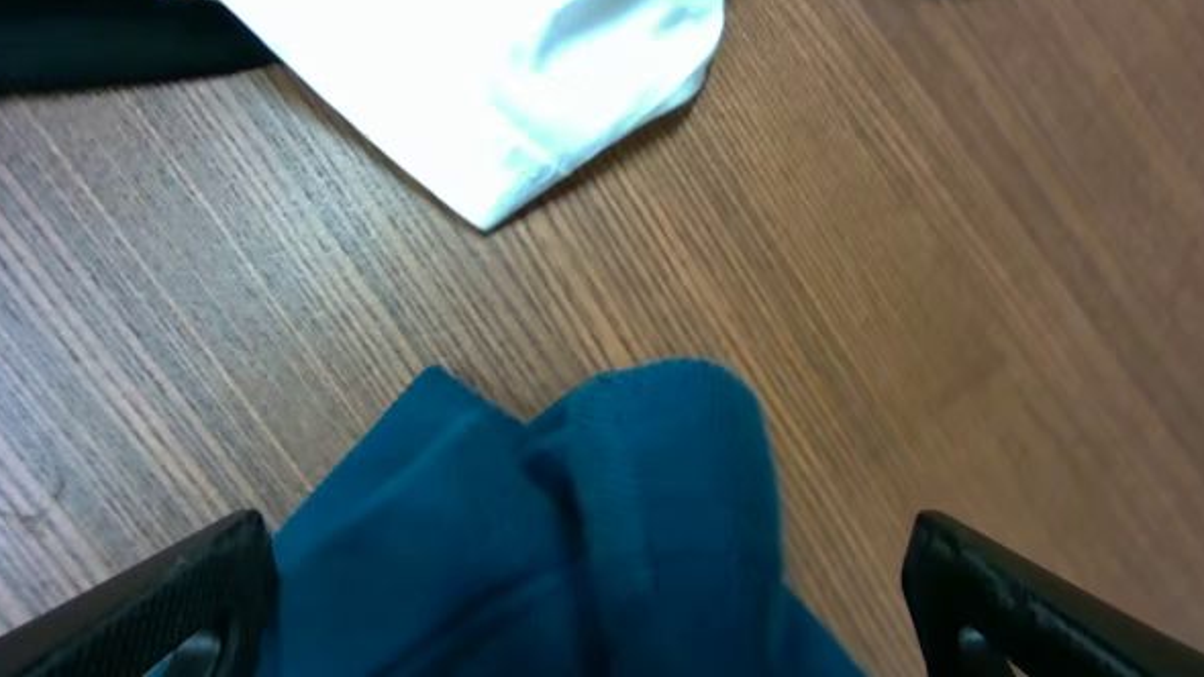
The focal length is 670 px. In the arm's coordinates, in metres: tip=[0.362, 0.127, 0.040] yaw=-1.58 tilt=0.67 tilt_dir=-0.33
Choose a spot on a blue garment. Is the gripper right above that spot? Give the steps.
Blue garment: at (505, 545)
Where the gripper would land: (534, 507)
Error right in the image ≈ -0.006 m
Error up in the image ≈ -0.008 m
Image right, in the arm's axes = (cos(yaw), sin(yaw)) = (cos(-1.58), sin(-1.58)) = (-0.009, -1.000)
Image up, in the arm's axes = (-sin(yaw), cos(yaw)) = (1.000, -0.009)
Move = error right * image right + error up * image up = -0.006 * (-0.009, -1.000) + (-0.008) * (1.000, -0.009) = (-0.008, 0.006) m
New position = tip + move = (0.362, 0.127) + (-0.008, 0.006) = (0.354, 0.133) m
Length of the move = sqrt((-0.008)^2 + 0.006^2) = 0.010 m
Lined up (within 0.02 m)? 0.010 < 0.02, so yes
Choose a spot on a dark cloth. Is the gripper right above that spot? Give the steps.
Dark cloth: at (47, 31)
Where the gripper would land: (534, 507)
Error right in the image ≈ -0.100 m
Error up in the image ≈ 0.091 m
Image right, in the arm's axes = (cos(yaw), sin(yaw)) = (cos(-1.58), sin(-1.58)) = (-0.009, -1.000)
Image up, in the arm's axes = (-sin(yaw), cos(yaw)) = (1.000, -0.009)
Move = error right * image right + error up * image up = -0.100 * (-0.009, -1.000) + 0.091 * (1.000, -0.009) = (0.092, 0.099) m
New position = tip + move = (0.362, 0.127) + (0.092, 0.099) = (0.454, 0.226) m
Length of the move = sqrt(0.092^2 + 0.099^2) = 0.135 m
Lined up (within 0.02 m)? 0.135 >= 0.02, so no
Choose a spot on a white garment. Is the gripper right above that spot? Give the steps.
White garment: at (496, 54)
Where the gripper would land: (534, 507)
Error right in the image ≈ -0.014 m
Error up in the image ≈ 0.089 m
Image right, in the arm's axes = (cos(yaw), sin(yaw)) = (cos(-1.58), sin(-1.58)) = (-0.009, -1.000)
Image up, in the arm's axes = (-sin(yaw), cos(yaw)) = (1.000, -0.009)
Move = error right * image right + error up * image up = -0.014 * (-0.009, -1.000) + 0.089 * (1.000, -0.009) = (0.089, 0.013) m
New position = tip + move = (0.362, 0.127) + (0.089, 0.013) = (0.451, 0.140) m
Length of the move = sqrt(0.089^2 + 0.013^2) = 0.090 m
Lined up (within 0.02 m)? 0.090 >= 0.02, so no
